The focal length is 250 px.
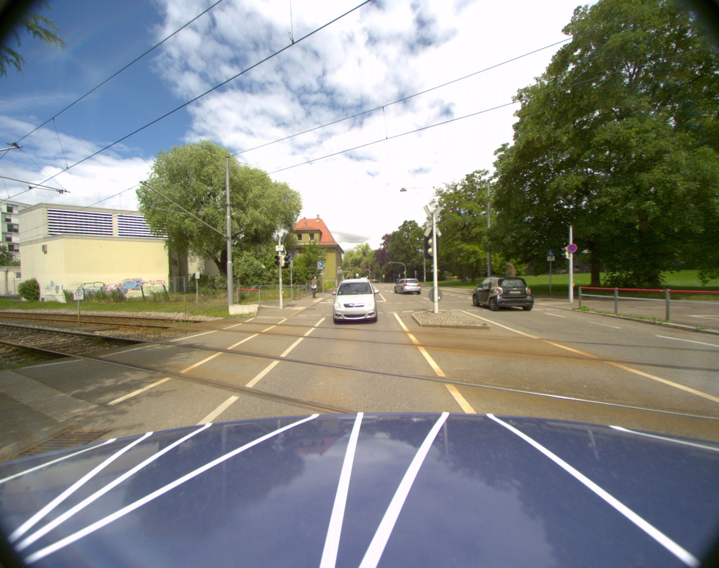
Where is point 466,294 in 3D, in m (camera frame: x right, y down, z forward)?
(7.68, 0.56, 18.26)

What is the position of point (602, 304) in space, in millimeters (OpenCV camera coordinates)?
(10331, 757, 10816)

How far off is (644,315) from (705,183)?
6876mm

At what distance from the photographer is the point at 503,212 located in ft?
68.2

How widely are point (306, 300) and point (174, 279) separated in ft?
79.4

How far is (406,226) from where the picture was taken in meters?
75.7

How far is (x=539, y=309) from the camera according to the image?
10.3m

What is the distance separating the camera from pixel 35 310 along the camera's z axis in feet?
78.6

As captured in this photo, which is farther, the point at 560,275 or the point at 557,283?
the point at 560,275

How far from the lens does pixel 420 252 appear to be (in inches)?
2788

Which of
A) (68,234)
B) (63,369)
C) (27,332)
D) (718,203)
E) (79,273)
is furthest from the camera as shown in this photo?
(68,234)

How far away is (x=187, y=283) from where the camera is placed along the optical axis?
29.7m

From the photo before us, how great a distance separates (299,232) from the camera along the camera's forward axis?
41124 millimetres

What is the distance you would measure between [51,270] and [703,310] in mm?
50282

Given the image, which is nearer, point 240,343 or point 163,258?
point 240,343

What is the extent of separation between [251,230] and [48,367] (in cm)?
2350

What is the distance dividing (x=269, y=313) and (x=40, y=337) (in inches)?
342

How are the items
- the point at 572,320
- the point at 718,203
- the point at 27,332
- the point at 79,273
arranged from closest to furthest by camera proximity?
1. the point at 572,320
2. the point at 718,203
3. the point at 27,332
4. the point at 79,273

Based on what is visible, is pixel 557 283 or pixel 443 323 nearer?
pixel 443 323

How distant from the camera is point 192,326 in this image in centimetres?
1147

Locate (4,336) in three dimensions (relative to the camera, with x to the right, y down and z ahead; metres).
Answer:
(-14.99, 2.09, 10.63)

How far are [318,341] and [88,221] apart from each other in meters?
39.6

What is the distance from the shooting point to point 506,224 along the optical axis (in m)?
17.6
